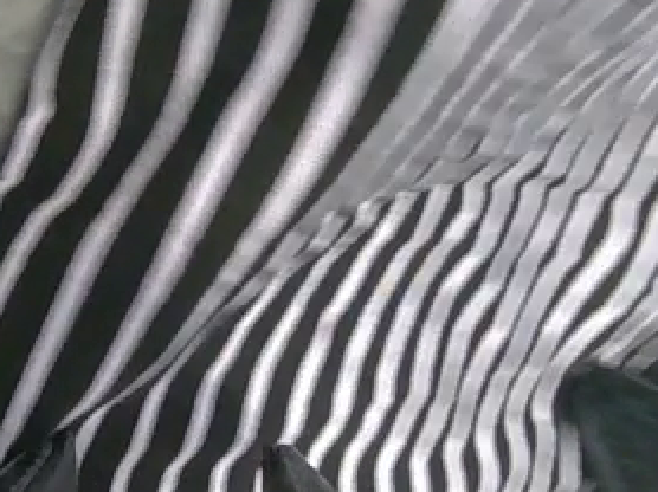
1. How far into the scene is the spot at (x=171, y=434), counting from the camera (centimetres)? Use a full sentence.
Along the camera's viewing axis, the spot at (x=171, y=434) is 16.5 cm out.
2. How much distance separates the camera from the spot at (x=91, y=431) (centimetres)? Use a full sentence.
The spot at (x=91, y=431) sits 15.5 cm from the camera.
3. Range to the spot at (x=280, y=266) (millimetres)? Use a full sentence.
In camera coordinates, the spot at (x=280, y=266) has a depth of 159 mm.
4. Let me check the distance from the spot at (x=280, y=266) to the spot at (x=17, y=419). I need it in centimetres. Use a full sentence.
A string stretched from the spot at (x=280, y=266) to the spot at (x=17, y=419) would measure 5.1 cm.
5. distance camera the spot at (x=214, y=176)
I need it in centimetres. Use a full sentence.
Relative to the camera, the spot at (x=214, y=176) sits at a depth of 13.8 cm.
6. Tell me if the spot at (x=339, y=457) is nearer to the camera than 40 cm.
yes
